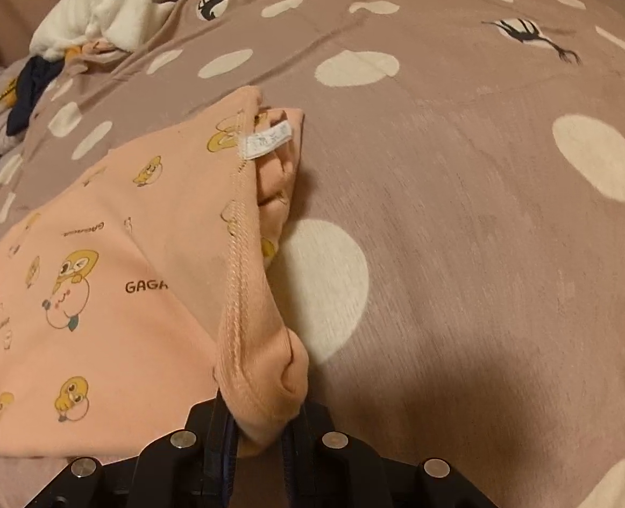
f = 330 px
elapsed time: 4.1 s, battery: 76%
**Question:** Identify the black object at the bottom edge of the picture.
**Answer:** a robot gripper

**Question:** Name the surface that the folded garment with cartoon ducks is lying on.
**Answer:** a polka-dot bedspread

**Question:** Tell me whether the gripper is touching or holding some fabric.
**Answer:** Yes, the gripper has a corner of the fabric between its jaws.

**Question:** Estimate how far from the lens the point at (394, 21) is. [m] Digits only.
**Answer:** 0.270

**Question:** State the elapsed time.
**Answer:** 4.1 s

